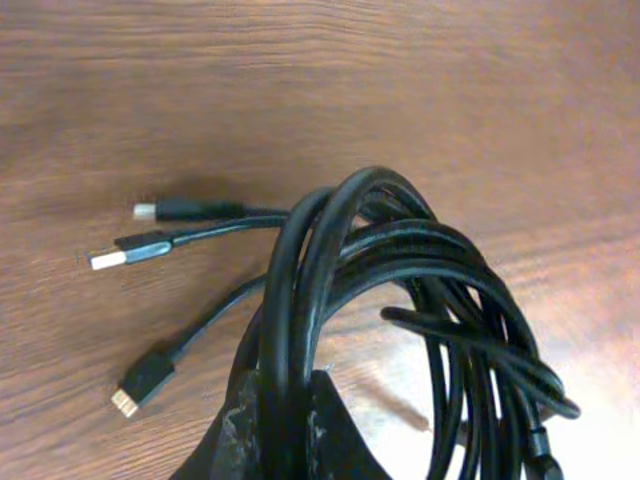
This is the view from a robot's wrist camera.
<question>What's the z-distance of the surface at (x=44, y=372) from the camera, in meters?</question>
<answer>About 0.178 m</answer>
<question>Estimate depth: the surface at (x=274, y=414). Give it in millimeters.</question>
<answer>About 81 mm</answer>
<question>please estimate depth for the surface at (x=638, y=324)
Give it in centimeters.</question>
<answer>About 34.8 cm</answer>
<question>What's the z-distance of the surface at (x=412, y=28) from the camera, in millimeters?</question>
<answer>About 310 mm</answer>
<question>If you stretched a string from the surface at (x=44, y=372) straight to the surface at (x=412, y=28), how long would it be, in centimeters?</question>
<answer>About 30.7 cm</answer>
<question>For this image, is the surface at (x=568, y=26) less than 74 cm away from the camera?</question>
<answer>Yes</answer>
